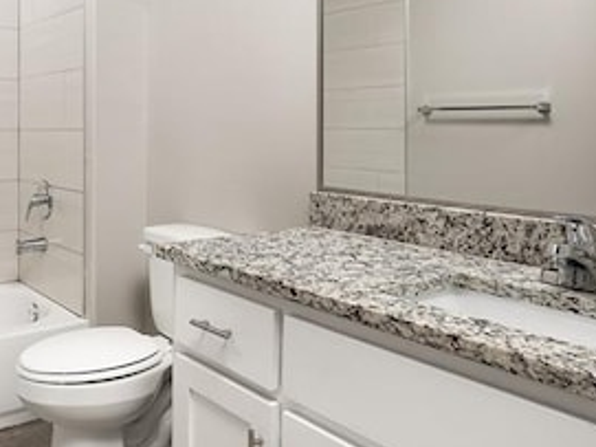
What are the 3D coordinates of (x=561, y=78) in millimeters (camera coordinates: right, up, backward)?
(525, 310, -1405)

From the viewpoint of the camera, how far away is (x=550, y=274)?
1.34 m

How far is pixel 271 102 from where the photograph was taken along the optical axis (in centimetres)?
196

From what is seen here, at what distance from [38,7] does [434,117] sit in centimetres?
190

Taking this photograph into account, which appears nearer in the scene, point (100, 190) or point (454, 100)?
point (454, 100)

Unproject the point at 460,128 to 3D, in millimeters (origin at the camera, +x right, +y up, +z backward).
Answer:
(368, 233, -1575)

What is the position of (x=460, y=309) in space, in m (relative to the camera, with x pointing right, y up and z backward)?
(0.29, -0.15, -1.31)

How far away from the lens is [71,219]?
2478mm

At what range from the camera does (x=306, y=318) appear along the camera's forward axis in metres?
1.19

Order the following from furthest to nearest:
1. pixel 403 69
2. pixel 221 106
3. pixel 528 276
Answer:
pixel 221 106, pixel 403 69, pixel 528 276

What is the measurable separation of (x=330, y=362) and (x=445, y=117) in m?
0.73

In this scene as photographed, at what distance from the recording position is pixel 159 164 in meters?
2.45

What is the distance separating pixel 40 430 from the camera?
2.28m

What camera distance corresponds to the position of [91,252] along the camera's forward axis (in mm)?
2389

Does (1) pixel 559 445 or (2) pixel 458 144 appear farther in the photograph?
(2) pixel 458 144

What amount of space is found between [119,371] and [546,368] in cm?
127

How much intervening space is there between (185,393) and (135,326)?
1.19m

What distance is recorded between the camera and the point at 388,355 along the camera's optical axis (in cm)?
106

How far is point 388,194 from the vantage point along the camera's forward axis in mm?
1713

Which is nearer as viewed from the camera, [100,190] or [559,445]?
[559,445]

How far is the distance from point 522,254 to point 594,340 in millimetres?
303

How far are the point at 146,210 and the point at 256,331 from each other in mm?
1396

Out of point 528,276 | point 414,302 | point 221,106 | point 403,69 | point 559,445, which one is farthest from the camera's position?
point 221,106
